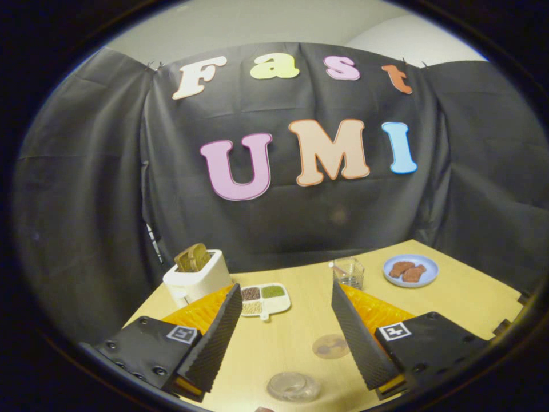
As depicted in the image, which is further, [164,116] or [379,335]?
[164,116]

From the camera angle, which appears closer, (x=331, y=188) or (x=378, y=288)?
(x=378, y=288)

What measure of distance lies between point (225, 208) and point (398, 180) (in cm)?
85.8

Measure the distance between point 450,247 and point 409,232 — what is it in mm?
431

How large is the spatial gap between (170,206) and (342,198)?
777 millimetres

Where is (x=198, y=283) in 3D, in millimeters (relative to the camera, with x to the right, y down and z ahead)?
(-177, 198, 370)

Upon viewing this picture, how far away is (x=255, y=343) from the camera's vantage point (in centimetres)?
31.5

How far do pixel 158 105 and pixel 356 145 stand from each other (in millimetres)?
1020

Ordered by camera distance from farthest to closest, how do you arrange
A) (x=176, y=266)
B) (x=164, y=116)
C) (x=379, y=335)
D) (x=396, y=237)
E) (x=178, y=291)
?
(x=396, y=237), (x=164, y=116), (x=176, y=266), (x=178, y=291), (x=379, y=335)

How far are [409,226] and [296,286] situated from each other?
2.440ft

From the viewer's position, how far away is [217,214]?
788 millimetres

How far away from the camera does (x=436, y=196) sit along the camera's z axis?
33.89 inches

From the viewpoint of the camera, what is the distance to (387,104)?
77.8 cm

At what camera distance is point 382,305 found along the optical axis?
0.296ft

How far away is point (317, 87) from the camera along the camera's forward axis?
0.74m

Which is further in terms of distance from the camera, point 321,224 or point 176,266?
point 321,224

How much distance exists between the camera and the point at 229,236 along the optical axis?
0.81m

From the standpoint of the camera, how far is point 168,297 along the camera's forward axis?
49.2 cm

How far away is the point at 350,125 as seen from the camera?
2.503 ft

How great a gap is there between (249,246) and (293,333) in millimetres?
519

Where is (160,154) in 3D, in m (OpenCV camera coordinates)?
(-0.532, -0.276, 0.724)

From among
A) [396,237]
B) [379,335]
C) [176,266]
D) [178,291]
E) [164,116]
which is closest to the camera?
[379,335]

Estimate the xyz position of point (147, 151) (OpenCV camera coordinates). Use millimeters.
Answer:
(-615, -300, 714)
